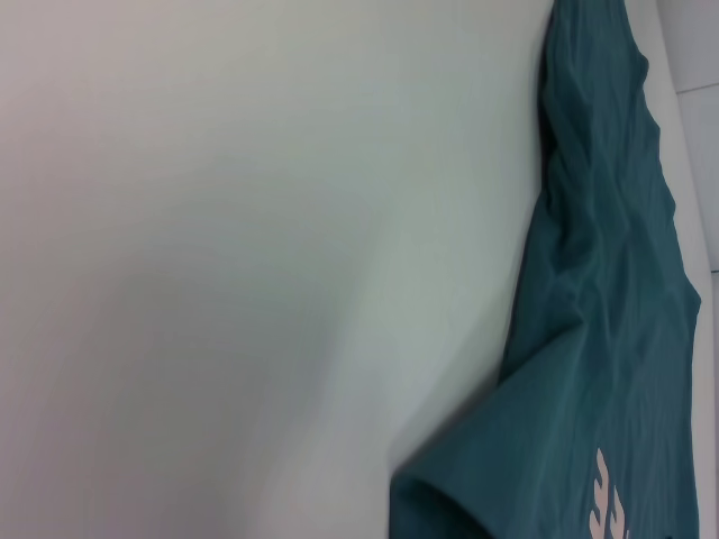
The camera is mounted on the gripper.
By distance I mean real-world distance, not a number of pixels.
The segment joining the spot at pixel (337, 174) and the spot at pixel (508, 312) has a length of 5.6 inches.
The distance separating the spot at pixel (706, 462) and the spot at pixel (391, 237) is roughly 32.9 inches.
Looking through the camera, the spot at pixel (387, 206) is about 8.4 inches away.
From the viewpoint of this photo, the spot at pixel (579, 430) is 13.9 inches away.
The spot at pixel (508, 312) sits 11.9 inches from the camera.
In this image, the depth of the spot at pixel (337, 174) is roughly 7.4 inches.
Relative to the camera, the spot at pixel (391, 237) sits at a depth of 8.4 inches.
